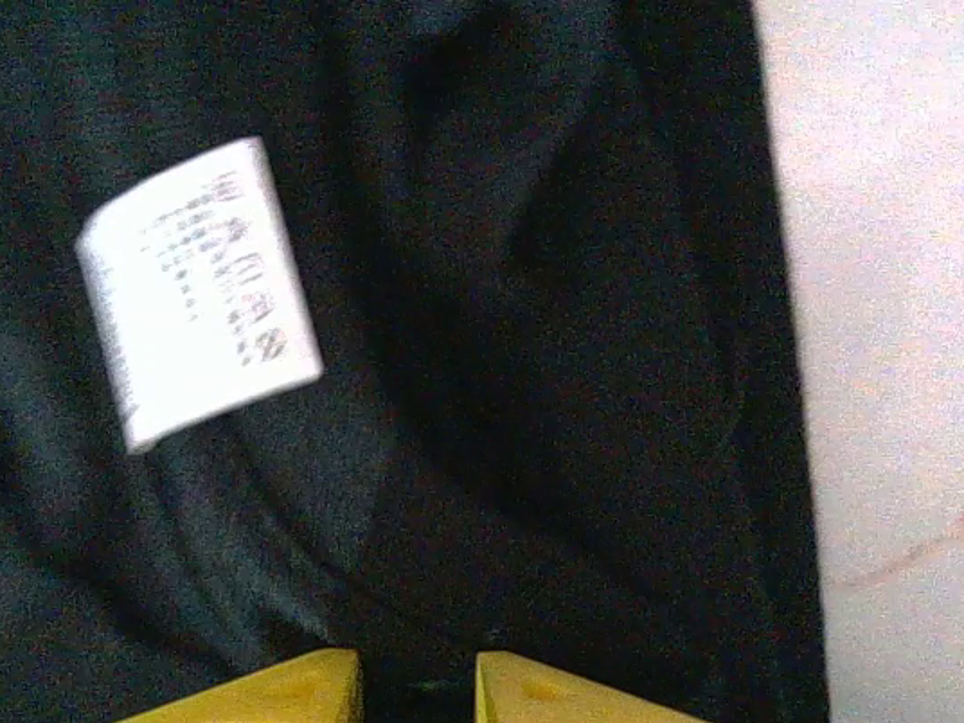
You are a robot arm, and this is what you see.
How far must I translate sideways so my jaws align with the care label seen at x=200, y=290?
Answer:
1.0 inches to the left
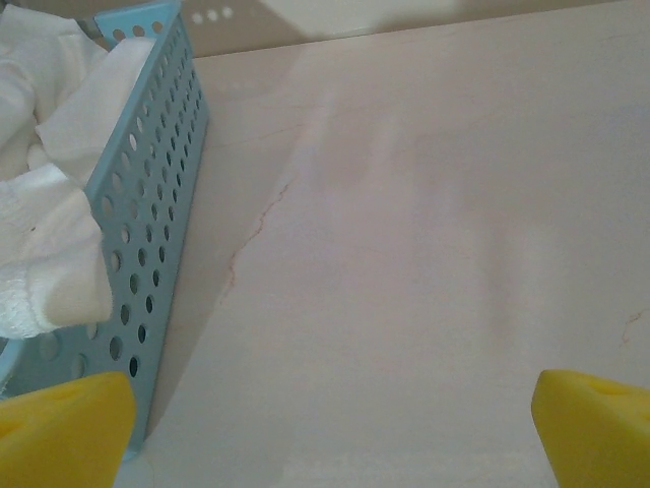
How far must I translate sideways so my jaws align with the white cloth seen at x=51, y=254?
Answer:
3.0 inches to the left
